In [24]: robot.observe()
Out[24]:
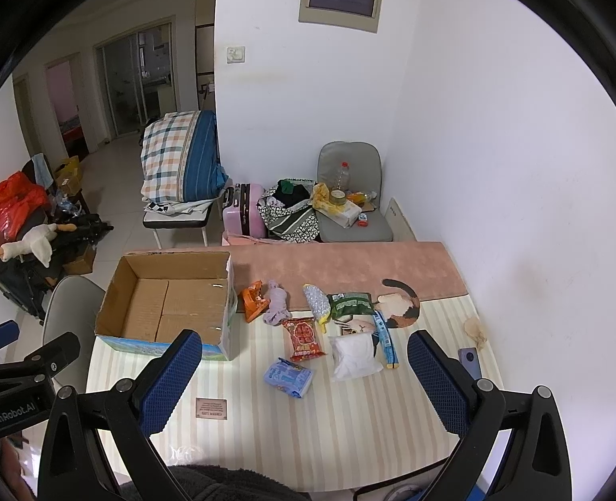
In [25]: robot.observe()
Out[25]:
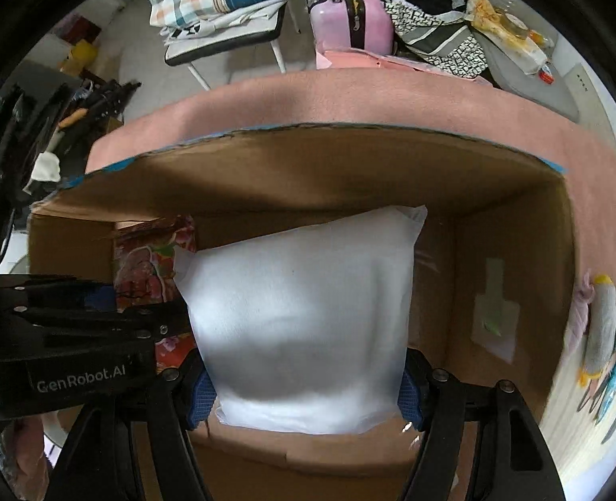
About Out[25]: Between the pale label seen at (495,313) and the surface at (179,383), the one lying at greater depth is the pale label seen at (495,313).
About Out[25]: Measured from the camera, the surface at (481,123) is 5.8 inches away.
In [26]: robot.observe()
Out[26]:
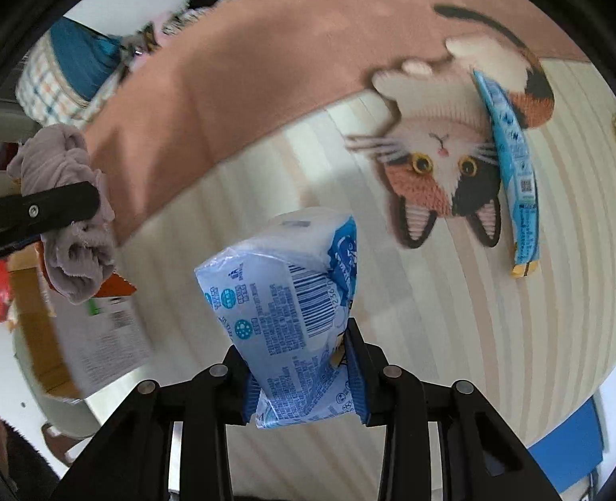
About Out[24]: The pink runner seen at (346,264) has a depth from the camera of 30.3 inches.
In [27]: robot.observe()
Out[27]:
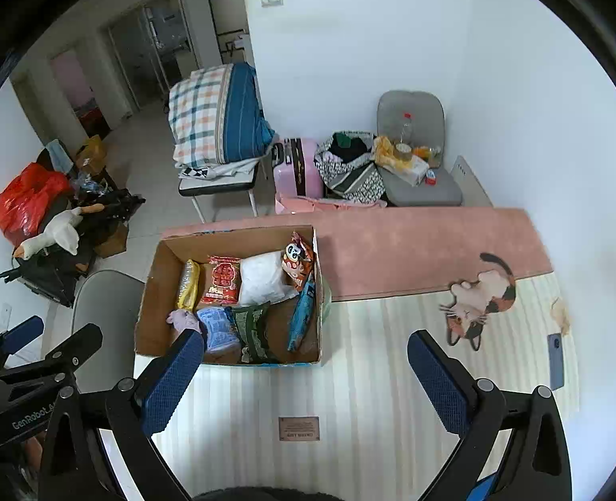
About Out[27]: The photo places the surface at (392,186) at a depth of 43.3 inches.
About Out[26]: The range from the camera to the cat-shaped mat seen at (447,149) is 6.7 inches.
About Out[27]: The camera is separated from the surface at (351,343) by 17.9 inches.
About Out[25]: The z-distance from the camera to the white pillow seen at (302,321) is 3.6 inches.
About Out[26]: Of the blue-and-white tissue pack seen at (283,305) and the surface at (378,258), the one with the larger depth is the surface at (378,258).
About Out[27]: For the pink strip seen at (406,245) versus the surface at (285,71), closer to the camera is the pink strip seen at (406,245).
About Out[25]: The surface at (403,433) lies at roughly 6.1 inches from the camera.
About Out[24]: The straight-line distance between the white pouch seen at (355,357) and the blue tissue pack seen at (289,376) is 6.2 inches.
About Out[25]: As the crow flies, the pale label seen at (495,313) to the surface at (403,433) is 5.3 inches.
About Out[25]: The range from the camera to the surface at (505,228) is 3.7 inches.
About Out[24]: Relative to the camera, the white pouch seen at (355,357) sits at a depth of 20.5 inches.
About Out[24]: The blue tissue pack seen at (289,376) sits 19.0 inches from the camera.
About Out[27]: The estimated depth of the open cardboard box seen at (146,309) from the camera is 15.8 inches.
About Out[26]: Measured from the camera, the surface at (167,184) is 8.8 inches away.
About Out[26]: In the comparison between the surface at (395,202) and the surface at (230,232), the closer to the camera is the surface at (395,202).
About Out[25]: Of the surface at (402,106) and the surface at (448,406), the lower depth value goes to the surface at (448,406).
